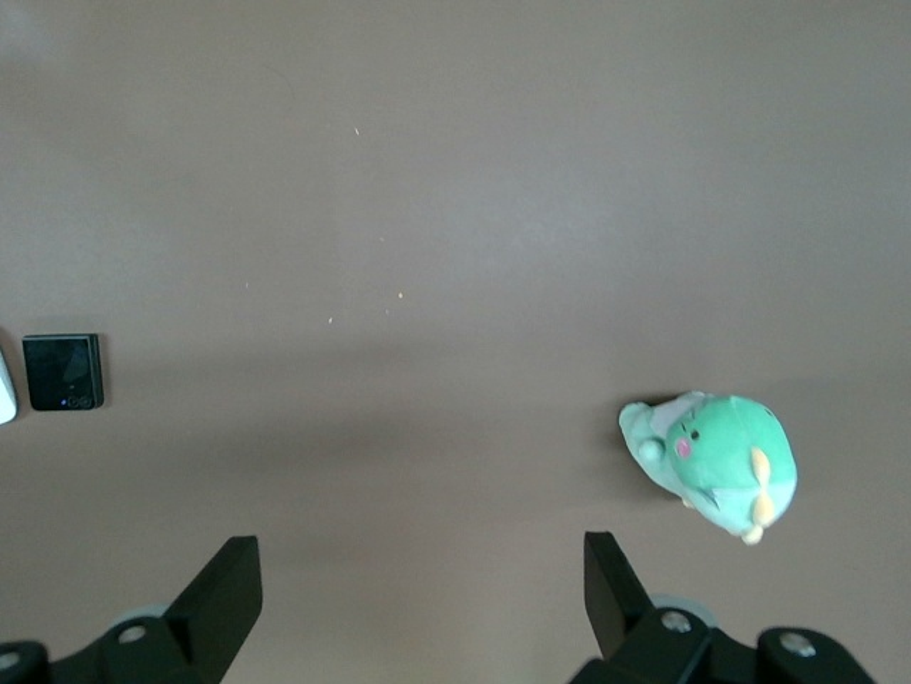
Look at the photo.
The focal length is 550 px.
### Please work out how wide the phone is.
8 cm

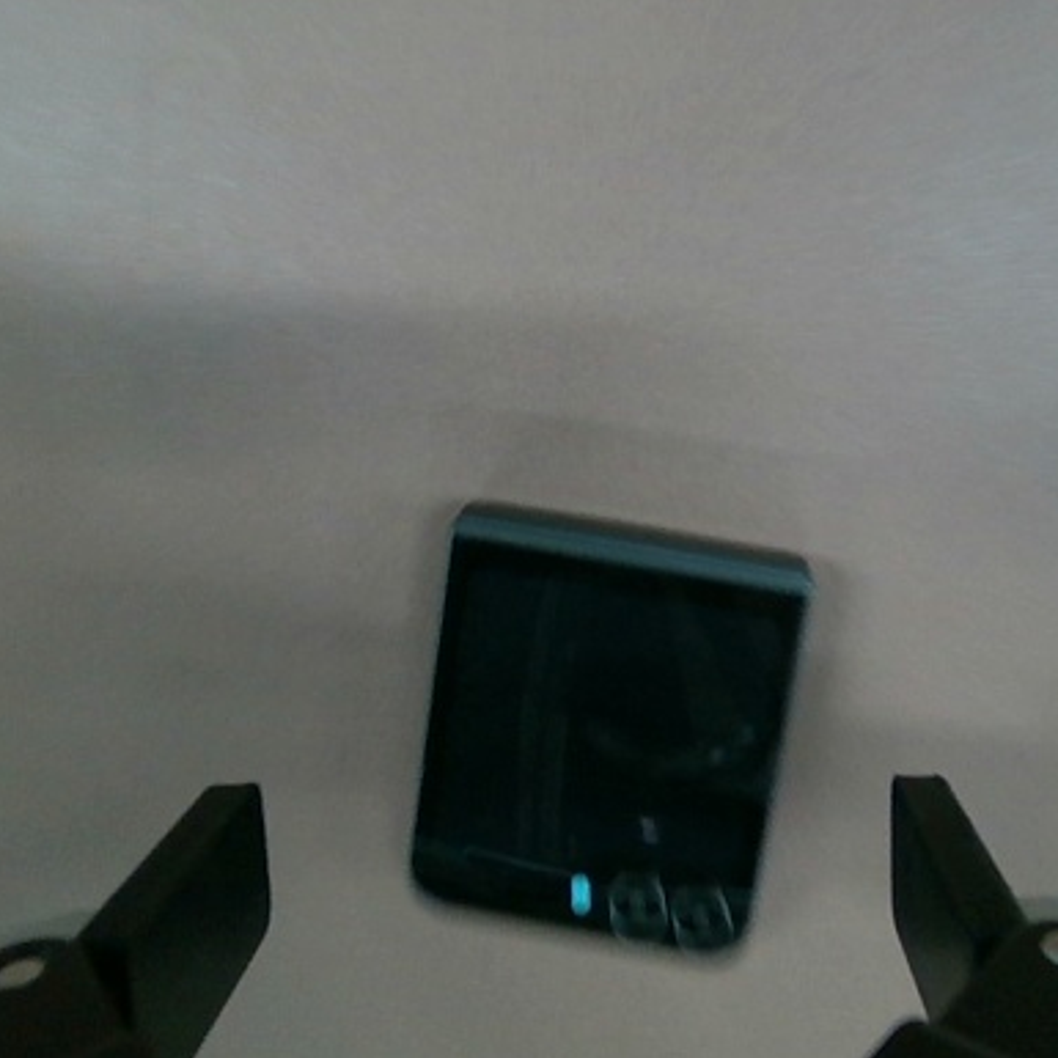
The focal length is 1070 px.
### Please work out how wide the black phone is.
7 cm

